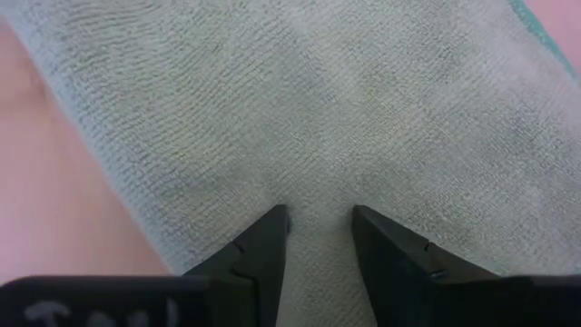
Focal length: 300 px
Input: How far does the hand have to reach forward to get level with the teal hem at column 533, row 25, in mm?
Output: approximately 43 mm
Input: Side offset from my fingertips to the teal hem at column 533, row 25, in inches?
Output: 3.7 in to the right
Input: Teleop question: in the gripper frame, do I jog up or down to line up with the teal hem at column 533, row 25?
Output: up
